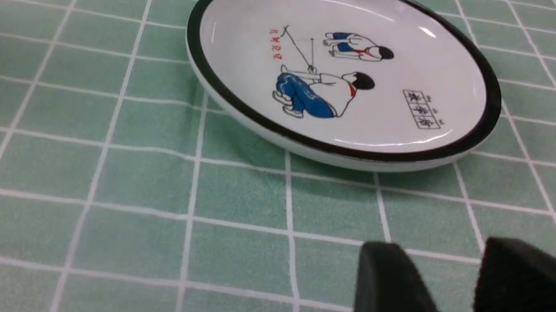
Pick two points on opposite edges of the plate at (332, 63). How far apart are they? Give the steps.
True size ≈ 18.6 cm
Edges: (189, 20), (496, 123)
Size in pixels = √((496 − 189)² + (123 − 20)²) = 324 px
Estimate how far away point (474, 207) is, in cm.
30.6
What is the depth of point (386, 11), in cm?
41.9
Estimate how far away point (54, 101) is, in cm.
31.4
